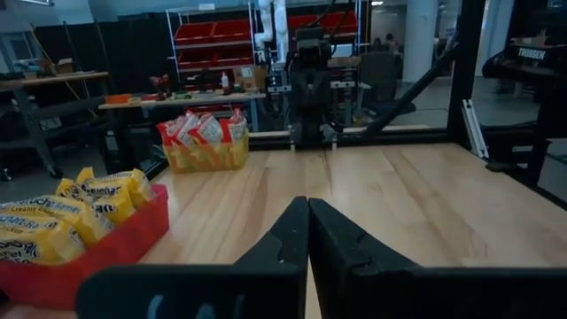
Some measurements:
Could you estimate how far point column 148, row 107 is from the camera?
[A] 211.2 cm [B] 324.3 cm
-> [B] 324.3 cm
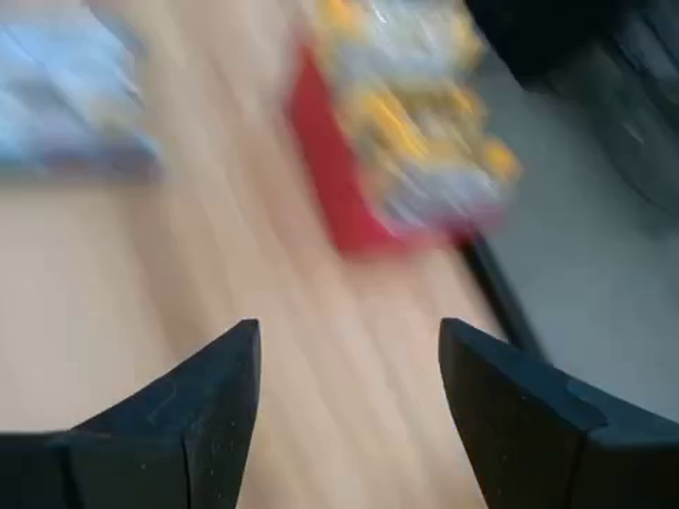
Could you estimate how far point column 89, row 284 is from the camera?
[A] 26.6 cm [B] 16.9 cm
-> [A] 26.6 cm
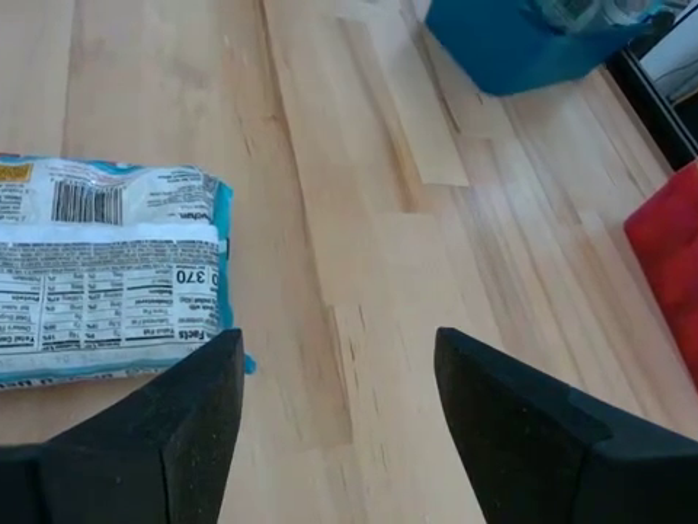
Could you estimate how far point column 101, row 137 is from the camera?
[A] 17.7 cm [B] 12.1 cm [C] 8.3 cm [D] 25.8 cm
-> [D] 25.8 cm
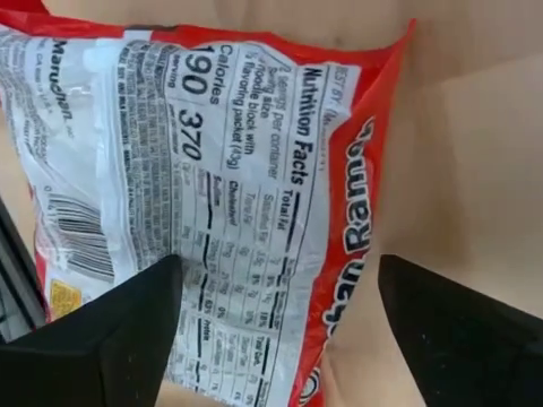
Could you estimate how far point column 404, row 48 is from the camera?
[A] 38.9 cm [B] 18.6 cm [C] 8.9 cm
-> [C] 8.9 cm
